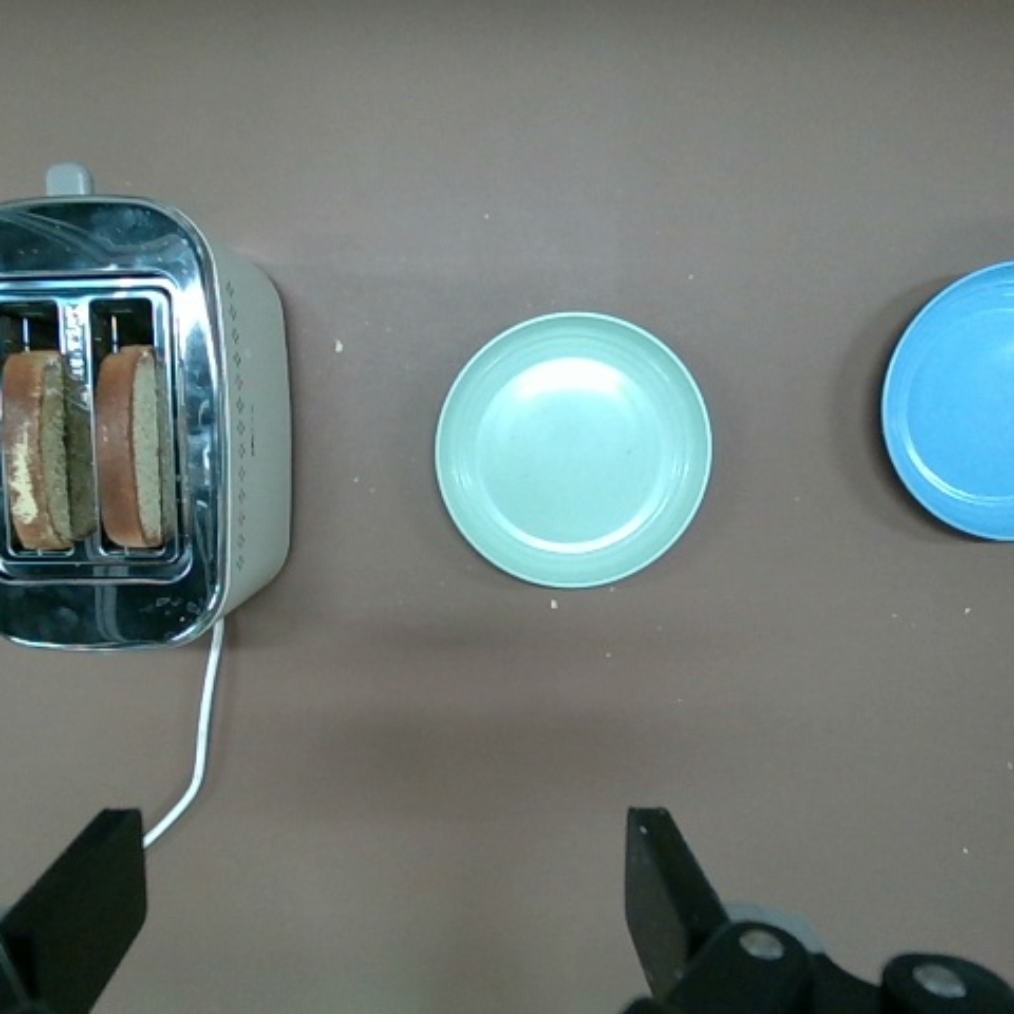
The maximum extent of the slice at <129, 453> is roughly 0.102 m.
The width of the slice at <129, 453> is 0.032 m.
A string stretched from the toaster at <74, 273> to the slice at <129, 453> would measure 0.109 m.
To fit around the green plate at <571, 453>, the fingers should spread 0.198 m.
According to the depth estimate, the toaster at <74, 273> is 0.430 m from the camera.
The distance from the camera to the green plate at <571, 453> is 0.605 m.
